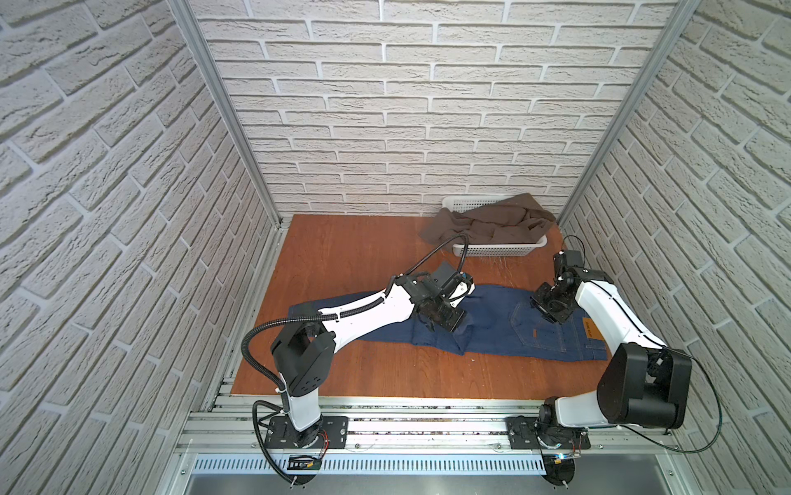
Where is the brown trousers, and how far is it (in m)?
(518, 218), 1.150 m
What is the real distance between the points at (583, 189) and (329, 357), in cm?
109.9
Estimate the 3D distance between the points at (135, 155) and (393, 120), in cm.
65.6
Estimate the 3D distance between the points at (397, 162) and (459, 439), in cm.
87.5
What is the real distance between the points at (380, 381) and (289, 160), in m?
0.805
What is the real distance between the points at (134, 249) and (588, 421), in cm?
94.9
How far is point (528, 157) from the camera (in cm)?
107.4
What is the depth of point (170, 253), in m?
0.697
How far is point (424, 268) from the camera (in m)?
0.687
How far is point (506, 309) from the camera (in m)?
0.974
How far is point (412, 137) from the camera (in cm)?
100.7
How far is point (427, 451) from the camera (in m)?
0.739
